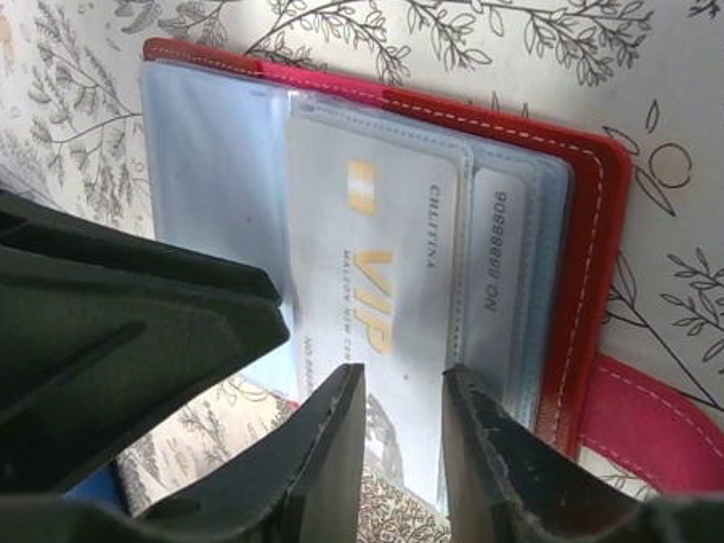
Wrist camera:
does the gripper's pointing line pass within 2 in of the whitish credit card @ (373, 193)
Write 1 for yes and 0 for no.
1
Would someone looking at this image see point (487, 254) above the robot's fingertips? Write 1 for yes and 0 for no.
1
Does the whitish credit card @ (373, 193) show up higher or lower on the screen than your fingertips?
higher
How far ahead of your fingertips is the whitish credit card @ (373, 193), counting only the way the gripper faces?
3.2 cm
